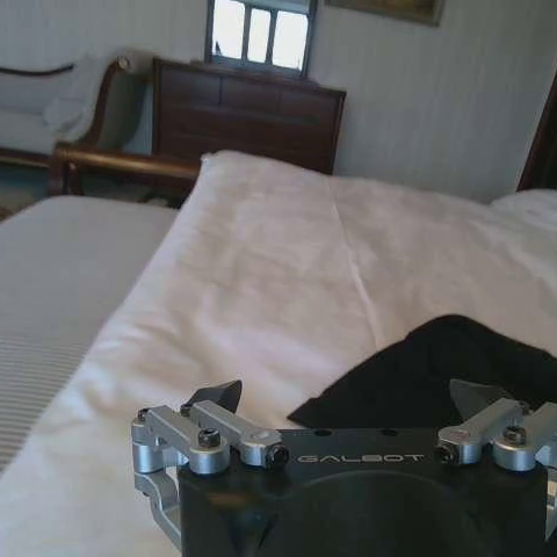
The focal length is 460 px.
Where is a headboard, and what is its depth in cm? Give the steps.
Location: (210, 107)
Opposite edges: (154, 107), (338, 125)
Size in the image = √((338 - 154)² + (125 - 107)²) = 185 px
Real size ≈ 112.1 cm
Depth = focal length × real size / size in the image = 460 × 112.1 / 185 = 278.7 cm
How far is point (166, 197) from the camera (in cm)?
293.2
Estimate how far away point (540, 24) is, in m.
3.178
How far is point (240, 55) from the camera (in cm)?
305.0
